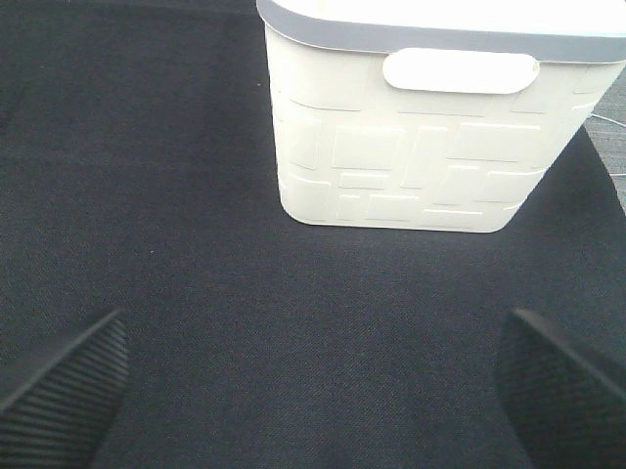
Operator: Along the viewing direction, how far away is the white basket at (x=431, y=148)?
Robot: 33.9 cm, roughly.
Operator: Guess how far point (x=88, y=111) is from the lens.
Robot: I'd say 48.9 cm.
